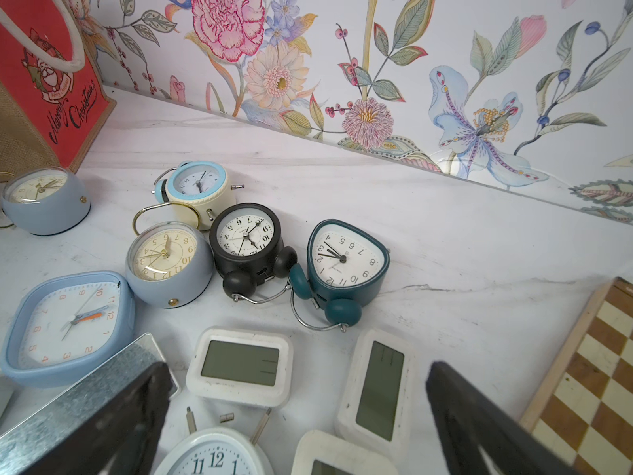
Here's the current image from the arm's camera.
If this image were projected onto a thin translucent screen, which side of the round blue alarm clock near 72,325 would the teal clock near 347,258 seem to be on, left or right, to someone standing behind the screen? Left
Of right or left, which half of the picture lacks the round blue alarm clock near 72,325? Right
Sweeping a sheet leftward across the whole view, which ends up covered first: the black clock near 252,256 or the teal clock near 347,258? The teal clock
